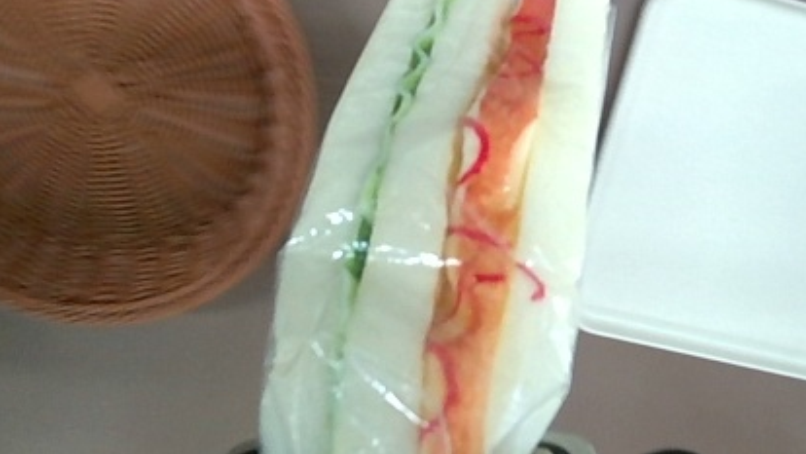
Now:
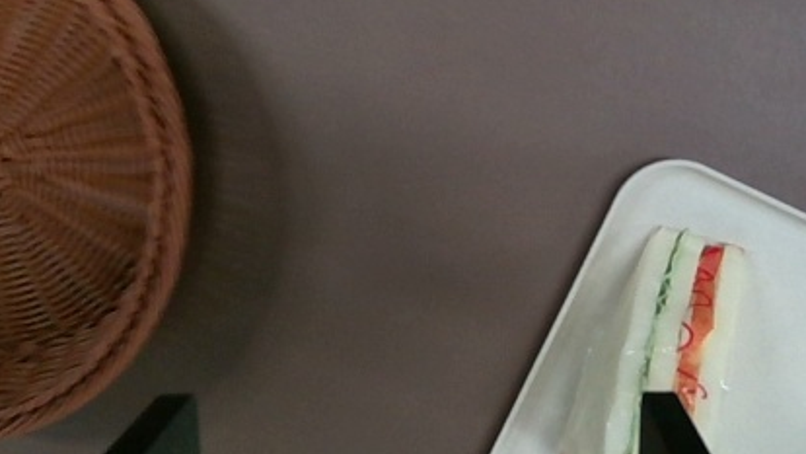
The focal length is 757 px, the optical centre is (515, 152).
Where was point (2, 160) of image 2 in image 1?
[118, 86]
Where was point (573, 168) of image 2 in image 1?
out of view
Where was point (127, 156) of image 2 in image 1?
[230, 60]
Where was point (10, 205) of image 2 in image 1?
[132, 123]
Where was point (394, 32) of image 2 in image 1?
out of view
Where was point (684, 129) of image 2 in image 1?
out of view
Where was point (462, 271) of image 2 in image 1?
hidden
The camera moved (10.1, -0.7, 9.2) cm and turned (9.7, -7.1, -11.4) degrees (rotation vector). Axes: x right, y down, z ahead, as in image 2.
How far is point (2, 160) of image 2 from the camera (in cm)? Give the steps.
Match in image 1: (118, 86)
Lens distortion: small
With the camera's turn undone = (118, 86) rotated by (-9.7, 7.1, 11.4) degrees = (240, 150)
Disparity in x = 240 - 2 = 238 px
Pixels from centre = 240 - 515 = -275 px
Depth = (focal length × move right - pixels from centre × move ahead) / disparity = (757 × 10.1 - (-275) × 9.2) / 238 = (7645.7 - (-2530)) / 238 = 10175.7 / 238 = 42.8 cm
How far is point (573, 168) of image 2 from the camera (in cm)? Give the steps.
Match in image 1: out of view, so can't triangulate
Depth by eye ≈ 40.8 cm
